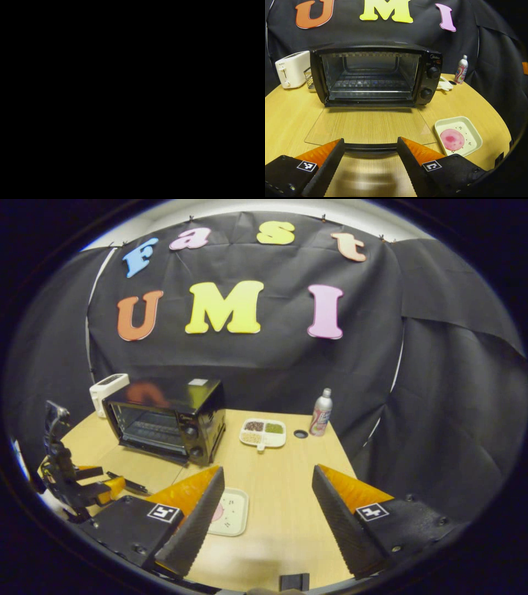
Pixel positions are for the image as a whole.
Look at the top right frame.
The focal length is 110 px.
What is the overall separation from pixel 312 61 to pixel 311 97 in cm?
18.7

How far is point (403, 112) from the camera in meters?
0.31

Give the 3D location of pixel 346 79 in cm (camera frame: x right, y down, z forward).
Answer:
(-16.9, -7.6, 34.3)

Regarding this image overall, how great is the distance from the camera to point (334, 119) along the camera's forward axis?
0.25m

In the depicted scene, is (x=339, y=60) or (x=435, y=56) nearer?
(x=435, y=56)

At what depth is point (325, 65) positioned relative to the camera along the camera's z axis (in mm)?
220

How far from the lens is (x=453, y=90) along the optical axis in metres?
0.47

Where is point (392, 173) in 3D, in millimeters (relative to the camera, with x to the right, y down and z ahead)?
(3, 160, 161)

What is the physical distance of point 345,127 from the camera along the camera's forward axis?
0.769ft

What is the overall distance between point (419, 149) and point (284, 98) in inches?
18.97

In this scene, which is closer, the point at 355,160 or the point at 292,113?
the point at 355,160

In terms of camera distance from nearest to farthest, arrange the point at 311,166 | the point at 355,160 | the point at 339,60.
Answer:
the point at 311,166, the point at 355,160, the point at 339,60

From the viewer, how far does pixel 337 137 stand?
0.20m

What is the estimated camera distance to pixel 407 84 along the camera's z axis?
1.107ft

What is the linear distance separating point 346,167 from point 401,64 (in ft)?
1.26

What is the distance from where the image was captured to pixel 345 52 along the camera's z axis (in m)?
0.19

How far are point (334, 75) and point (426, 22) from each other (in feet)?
2.21
